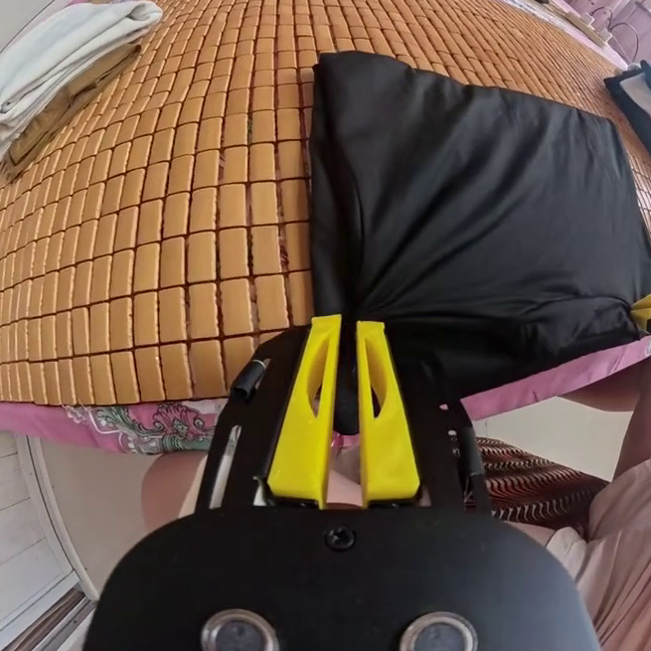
What is the depth value of point <568, 195>? Use a full sentence. In this image, the depth of point <568, 195> is roughly 20.9 centimetres.
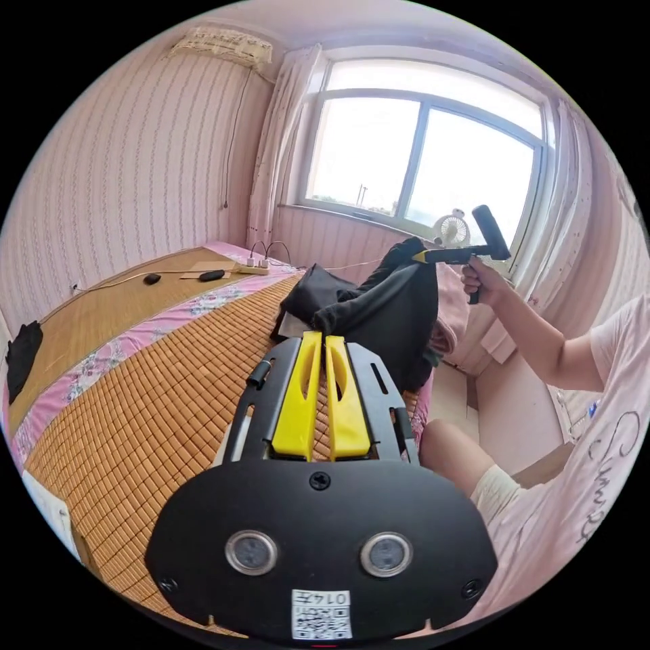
What is the depth value of point <309, 160>? Use a full sentence. In this image, the depth of point <309, 160> is roughly 122.3 centimetres.
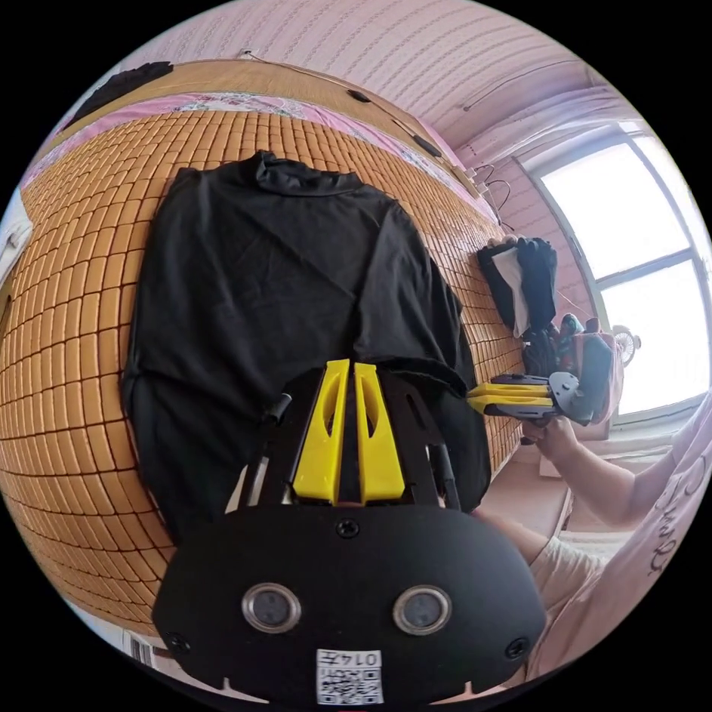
What is the depth value of point <442, 186>? Use a full sentence. In this image, the depth of point <442, 186> is roughly 55.0 centimetres.
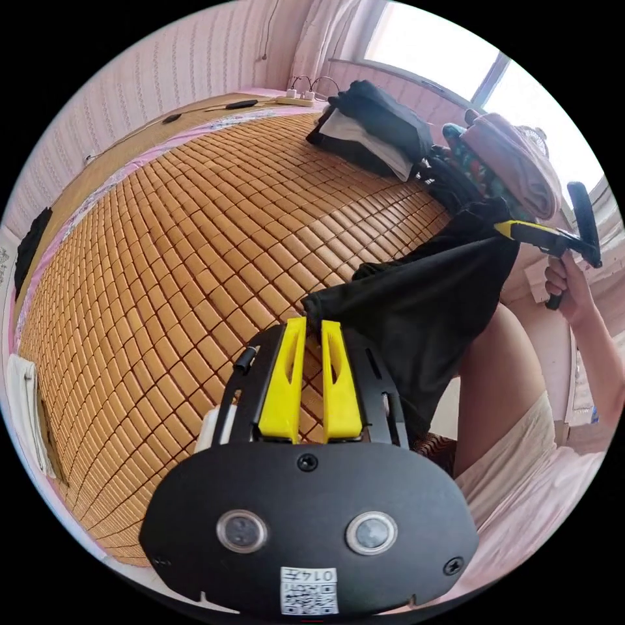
What is the depth value of point <236, 380>? Use a full sentence. In this image, the depth of point <236, 380> is roughly 7.6 centimetres.
